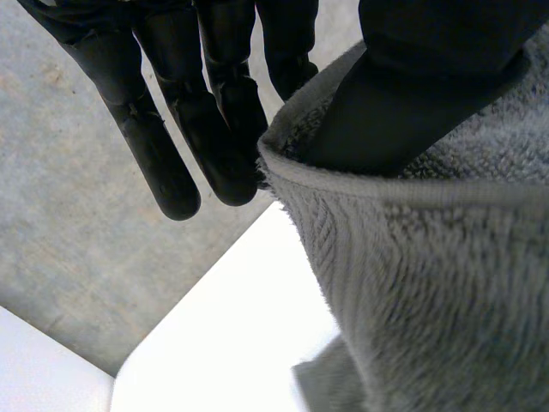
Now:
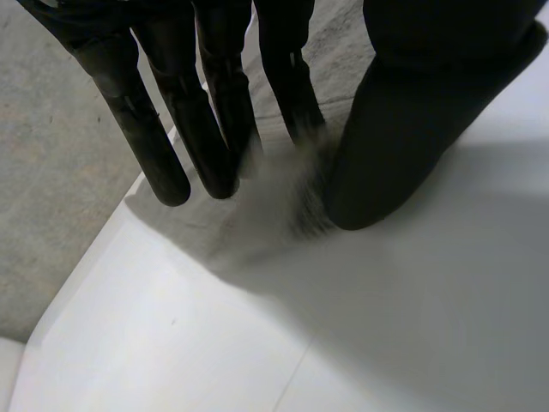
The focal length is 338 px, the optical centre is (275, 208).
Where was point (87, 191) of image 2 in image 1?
[188, 254]
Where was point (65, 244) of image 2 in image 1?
[161, 296]
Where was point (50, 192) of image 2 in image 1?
[159, 251]
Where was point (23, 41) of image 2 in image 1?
[169, 129]
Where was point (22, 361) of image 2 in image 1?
[112, 397]
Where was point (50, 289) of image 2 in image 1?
[140, 332]
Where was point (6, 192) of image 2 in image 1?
[128, 247]
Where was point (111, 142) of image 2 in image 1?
[215, 214]
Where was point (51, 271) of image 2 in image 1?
[145, 317]
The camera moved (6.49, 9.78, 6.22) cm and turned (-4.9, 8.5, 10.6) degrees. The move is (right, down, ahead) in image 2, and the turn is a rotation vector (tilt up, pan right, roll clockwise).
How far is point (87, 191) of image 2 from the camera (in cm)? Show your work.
Same point in image 1: (188, 254)
Lens distortion: small
With the camera's turn undone = (188, 254) rotated by (4.9, -8.5, -10.6) degrees = (141, 247)
Parallax in y = 247 − 191 = 56 px
Pixels from centre = 247 − 208 = 39 px
Depth = (focal length × move down − pixels from centre × move ahead) / parallax = (338 × 9.78 − 39 × 6.22) / 56 = (3305.64 − 242.58) / 56 = 3063.06 / 56 = 54.7 cm
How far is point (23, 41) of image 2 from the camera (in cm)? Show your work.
Same point in image 1: (169, 129)
Lens distortion: small
With the camera's turn undone = (169, 129) rotated by (4.9, -8.5, -10.6) degrees = (91, 120)
Parallax in y = 120 − 41 = 79 px
Pixels from centre = 120 − 208 = -88 px
Depth = (focal length × move down − pixels from centre × move ahead) / parallax = (338 × 9.78 − (-88) × 6.22) / 79 = (3305.64 − (-547.36)) / 79 = 3853 / 79 = 48.8 cm
